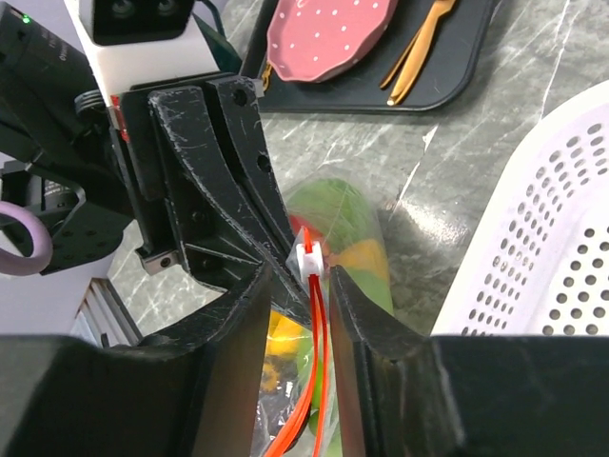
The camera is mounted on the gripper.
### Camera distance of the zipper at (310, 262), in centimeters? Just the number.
16.2

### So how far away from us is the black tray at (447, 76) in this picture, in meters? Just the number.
0.347

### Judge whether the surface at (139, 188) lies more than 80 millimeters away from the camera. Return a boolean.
True

